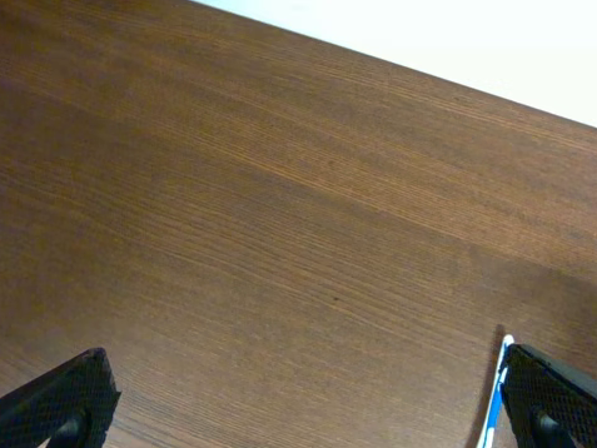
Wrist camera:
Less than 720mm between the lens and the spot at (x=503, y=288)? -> Yes
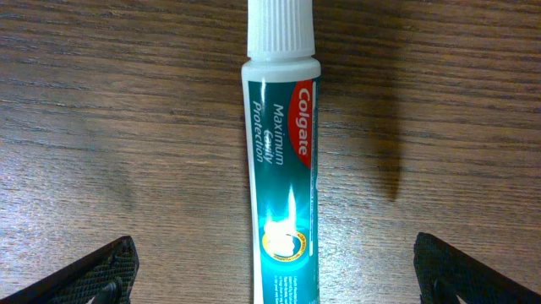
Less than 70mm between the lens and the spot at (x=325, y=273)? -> No
